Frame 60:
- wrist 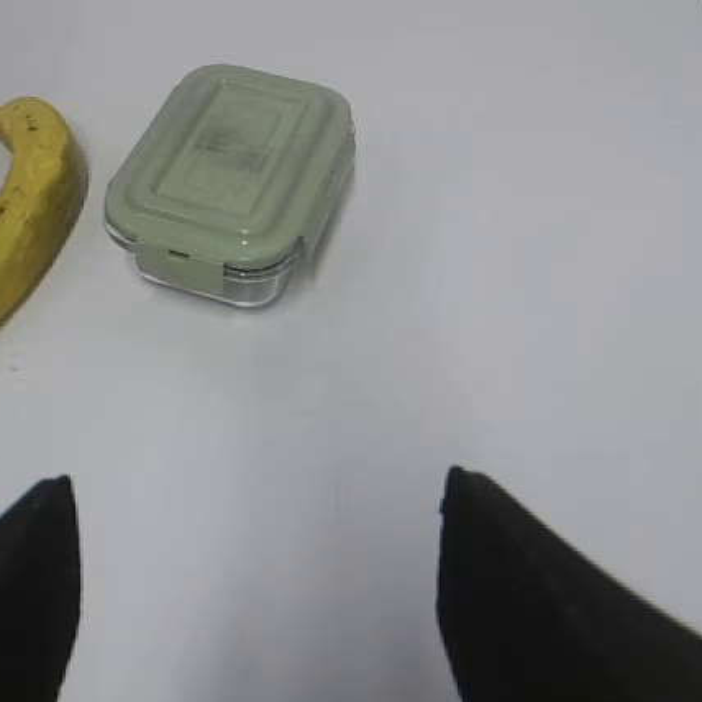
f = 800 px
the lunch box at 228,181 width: 4.4 in
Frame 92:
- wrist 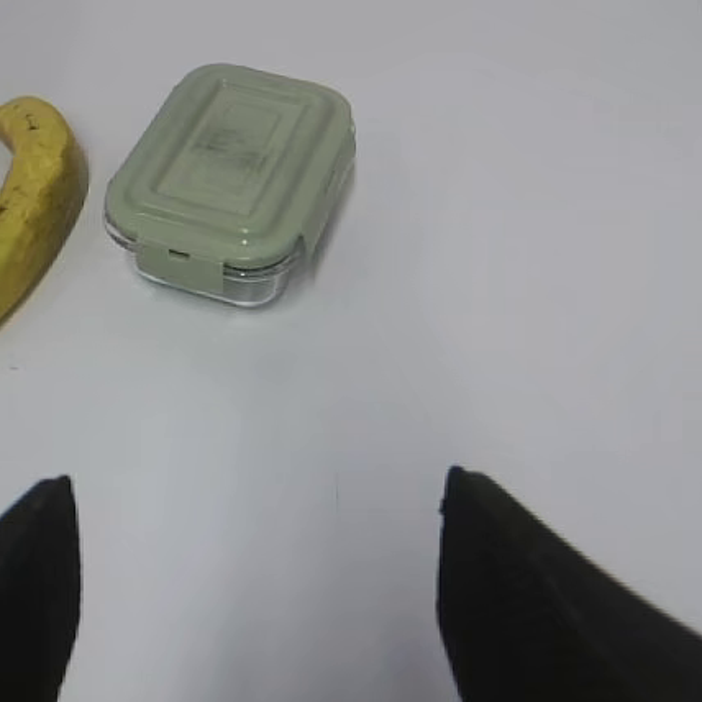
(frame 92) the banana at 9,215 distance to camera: 16.5 in
